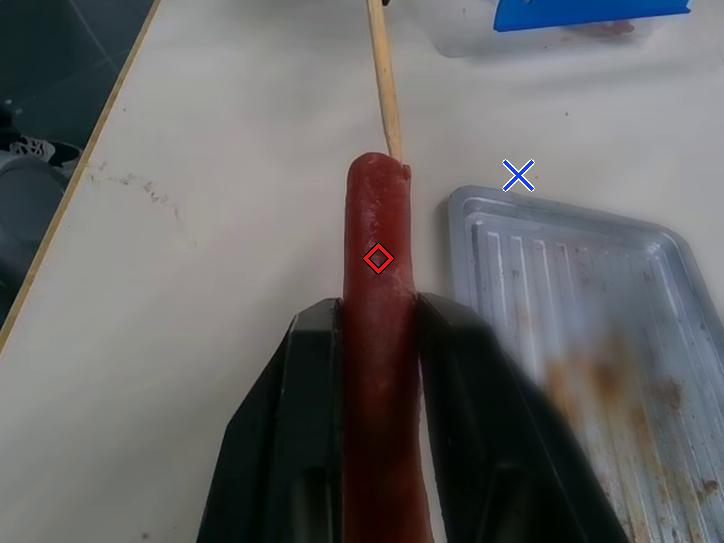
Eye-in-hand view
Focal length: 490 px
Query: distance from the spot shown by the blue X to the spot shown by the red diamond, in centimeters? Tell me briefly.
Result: My estimate is 19.5 centimeters.
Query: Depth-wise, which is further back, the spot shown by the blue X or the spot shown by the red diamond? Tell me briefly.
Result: It's the spot shown by the blue X.
